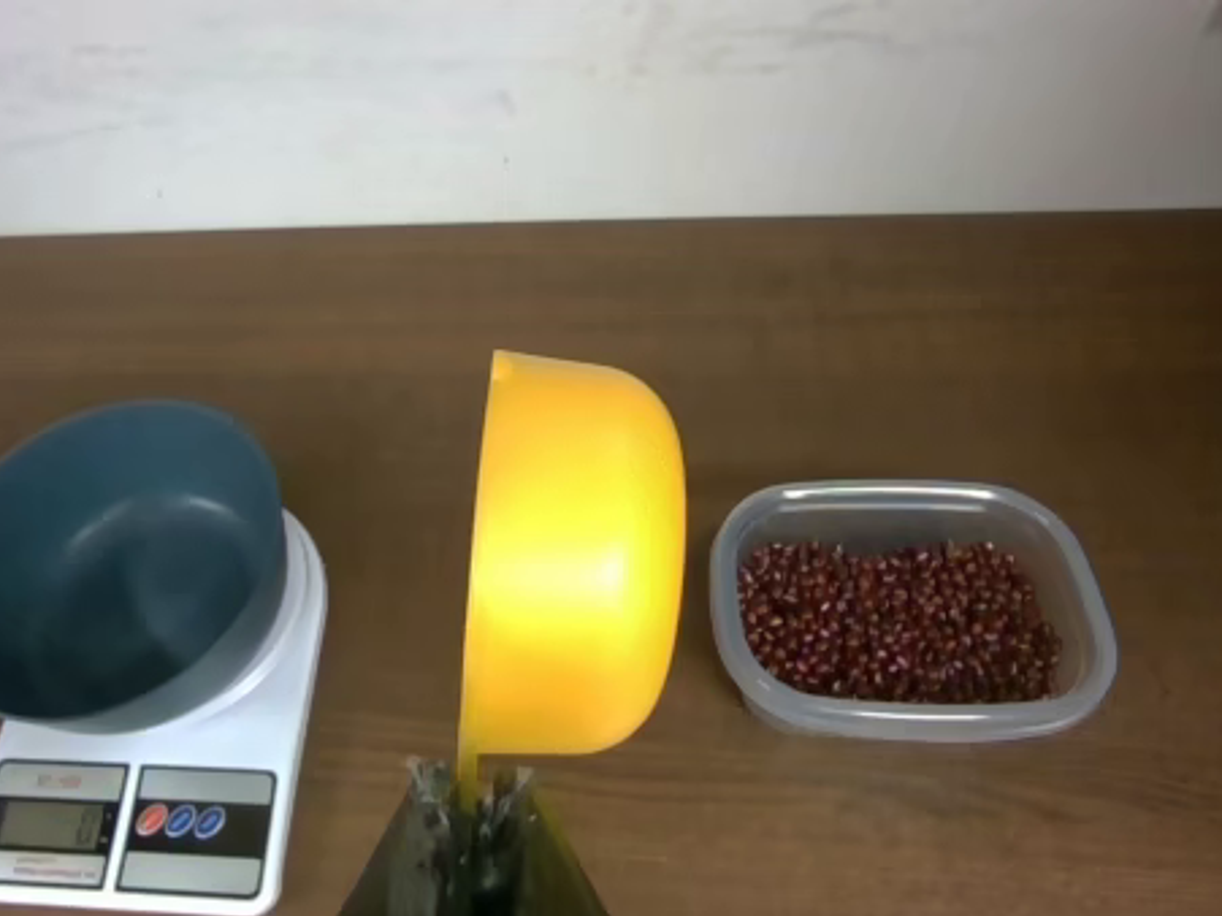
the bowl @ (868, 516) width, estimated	164 millimeters
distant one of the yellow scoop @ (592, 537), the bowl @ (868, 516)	The bowl
